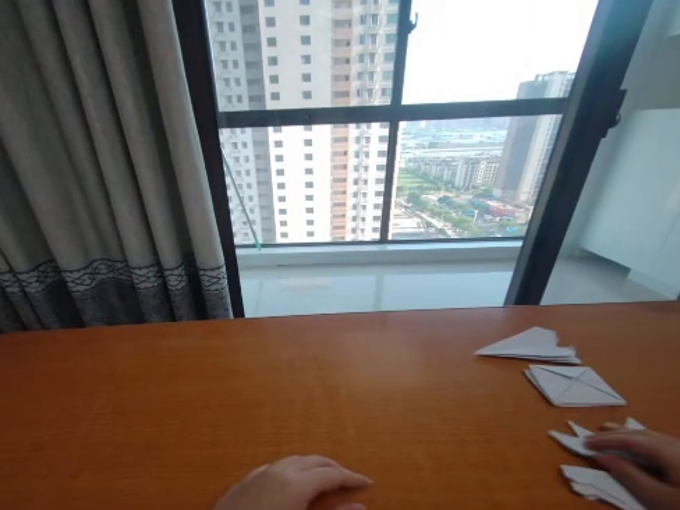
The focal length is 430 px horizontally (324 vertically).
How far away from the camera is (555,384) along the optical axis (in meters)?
0.503

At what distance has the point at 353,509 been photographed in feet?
0.985

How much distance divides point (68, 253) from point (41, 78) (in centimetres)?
47.4

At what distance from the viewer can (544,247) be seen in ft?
4.557

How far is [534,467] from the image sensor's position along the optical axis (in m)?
0.384

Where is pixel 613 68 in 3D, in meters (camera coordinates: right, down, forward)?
(0.593, -0.528, 1.150)

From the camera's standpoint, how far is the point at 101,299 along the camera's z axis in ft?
3.592

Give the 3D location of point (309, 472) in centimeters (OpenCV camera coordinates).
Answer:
(-2.2, 22.1, 30.0)

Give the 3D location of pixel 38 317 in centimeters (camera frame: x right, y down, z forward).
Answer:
(-81.4, 21.7, 104.8)

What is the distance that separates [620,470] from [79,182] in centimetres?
113.9

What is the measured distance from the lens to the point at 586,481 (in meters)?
0.360

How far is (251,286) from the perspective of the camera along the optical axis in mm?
3035

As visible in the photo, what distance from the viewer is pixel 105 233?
102.2cm

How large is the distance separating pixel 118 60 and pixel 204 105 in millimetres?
224

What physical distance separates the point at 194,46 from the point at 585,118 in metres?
0.933

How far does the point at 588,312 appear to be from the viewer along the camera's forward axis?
0.886m
